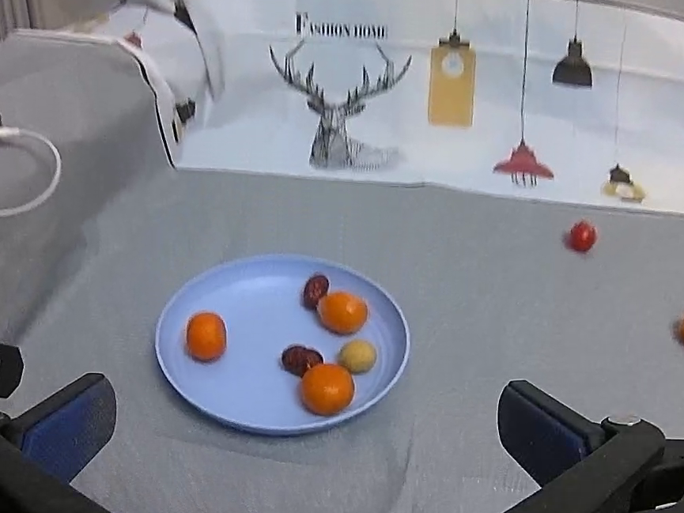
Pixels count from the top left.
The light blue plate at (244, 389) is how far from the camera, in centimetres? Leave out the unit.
42.8

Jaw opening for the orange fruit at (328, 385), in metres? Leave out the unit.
0.038

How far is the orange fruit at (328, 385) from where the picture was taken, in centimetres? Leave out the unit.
40.2

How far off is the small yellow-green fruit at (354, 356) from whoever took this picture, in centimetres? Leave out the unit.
43.9

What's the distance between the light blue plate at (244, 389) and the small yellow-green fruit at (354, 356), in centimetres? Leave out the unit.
8.6

